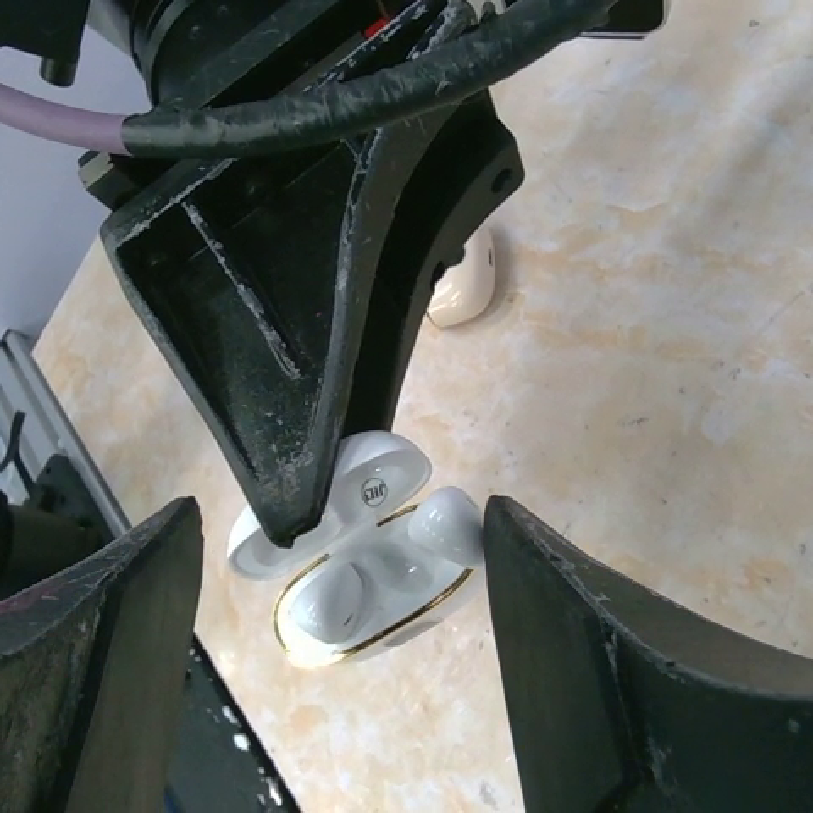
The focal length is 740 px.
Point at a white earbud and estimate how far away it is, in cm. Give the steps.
Pixel: (444, 524)
Opposite edges: (438, 555), (467, 495)
Size in the image = sqrt((467 - 438)^2 + (555 - 495)^2) = 67 px
Physical size ≈ 1.5 cm
Distance = focal length * physical size / size in the image = 740 * 1.5 / 67 = 16.6 cm
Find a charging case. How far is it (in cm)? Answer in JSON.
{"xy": [354, 558], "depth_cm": 16.6}
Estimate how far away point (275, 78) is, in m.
0.170
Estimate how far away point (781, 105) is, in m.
0.289
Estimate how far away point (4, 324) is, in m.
0.711
